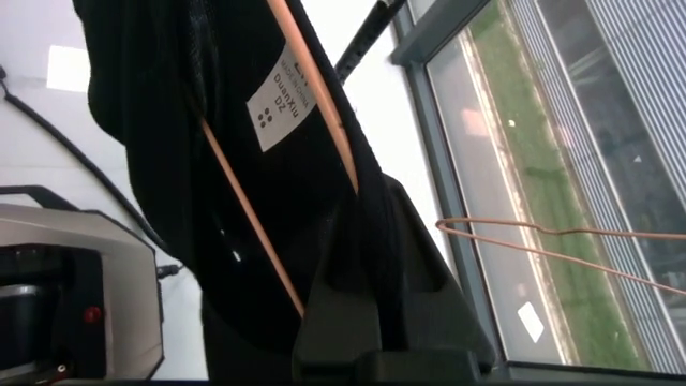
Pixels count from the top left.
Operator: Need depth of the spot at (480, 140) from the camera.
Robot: About 55.4 in
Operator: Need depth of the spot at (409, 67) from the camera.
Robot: About 66.7 in
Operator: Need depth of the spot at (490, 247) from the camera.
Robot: About 55.0 in
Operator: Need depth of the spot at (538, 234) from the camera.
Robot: About 47.4 in
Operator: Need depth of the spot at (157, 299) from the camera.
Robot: About 29.8 in
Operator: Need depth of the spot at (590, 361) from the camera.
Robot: About 42.7 in
